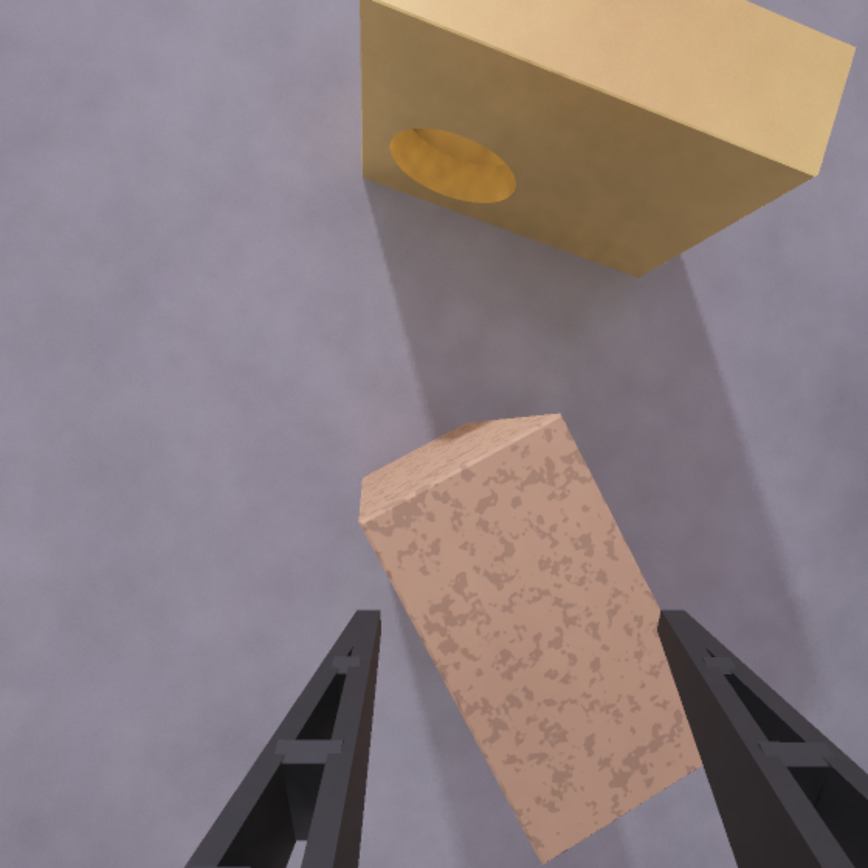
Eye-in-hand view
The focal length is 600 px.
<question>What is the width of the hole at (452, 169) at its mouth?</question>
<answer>2.0 inches.</answer>
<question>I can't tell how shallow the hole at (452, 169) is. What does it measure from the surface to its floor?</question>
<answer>0.7 inches.</answer>
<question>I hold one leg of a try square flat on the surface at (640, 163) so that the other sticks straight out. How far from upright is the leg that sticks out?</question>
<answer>90 degrees.</answer>
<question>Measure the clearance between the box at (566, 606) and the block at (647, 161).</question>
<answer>3.6 inches.</answer>
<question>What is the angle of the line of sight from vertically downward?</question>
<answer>6 degrees.</answer>
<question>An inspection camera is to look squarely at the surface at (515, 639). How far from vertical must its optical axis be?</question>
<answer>0 degrees.</answer>
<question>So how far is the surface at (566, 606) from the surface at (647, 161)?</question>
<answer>5.6 inches.</answer>
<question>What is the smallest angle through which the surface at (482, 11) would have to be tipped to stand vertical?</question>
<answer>90 degrees.</answer>
